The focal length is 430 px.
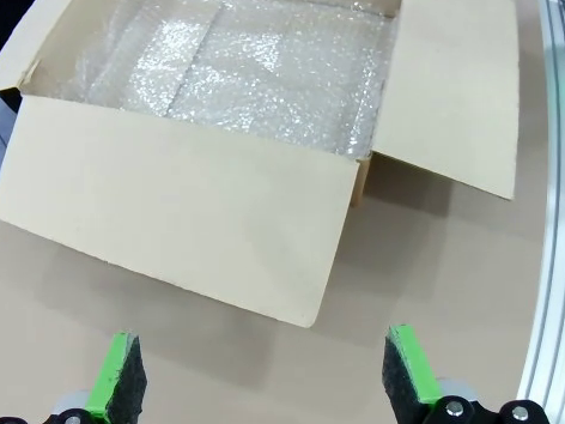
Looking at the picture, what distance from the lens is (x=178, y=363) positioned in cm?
37.4

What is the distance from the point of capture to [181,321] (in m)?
0.388

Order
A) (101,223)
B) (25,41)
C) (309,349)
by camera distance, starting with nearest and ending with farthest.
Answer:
(101,223) < (309,349) < (25,41)

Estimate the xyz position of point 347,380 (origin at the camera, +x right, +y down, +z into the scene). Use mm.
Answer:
(58, 145, 356)

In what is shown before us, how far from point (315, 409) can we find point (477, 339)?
158mm

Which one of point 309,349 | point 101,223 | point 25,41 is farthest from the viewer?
point 25,41

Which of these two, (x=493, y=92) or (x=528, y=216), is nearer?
(x=493, y=92)

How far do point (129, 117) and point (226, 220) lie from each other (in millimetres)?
131

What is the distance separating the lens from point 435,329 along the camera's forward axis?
0.363 metres

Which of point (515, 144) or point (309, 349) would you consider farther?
point (309, 349)

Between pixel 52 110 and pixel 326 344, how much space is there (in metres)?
0.340

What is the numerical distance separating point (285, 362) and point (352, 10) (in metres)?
0.400

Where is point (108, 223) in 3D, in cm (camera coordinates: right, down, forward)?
(-14.4, 0.9, 33.9)

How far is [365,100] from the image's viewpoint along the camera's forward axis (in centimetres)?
43.3

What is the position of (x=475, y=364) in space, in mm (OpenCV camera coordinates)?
(175, 135, 348)

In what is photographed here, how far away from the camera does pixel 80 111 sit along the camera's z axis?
14.49 inches

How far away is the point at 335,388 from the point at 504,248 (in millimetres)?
207

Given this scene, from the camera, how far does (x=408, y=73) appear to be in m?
0.334

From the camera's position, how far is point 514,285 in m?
0.369

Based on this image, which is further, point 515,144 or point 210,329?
point 210,329

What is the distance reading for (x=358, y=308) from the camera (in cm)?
37.7

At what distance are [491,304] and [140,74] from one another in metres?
0.457

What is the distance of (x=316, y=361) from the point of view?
0.364 m
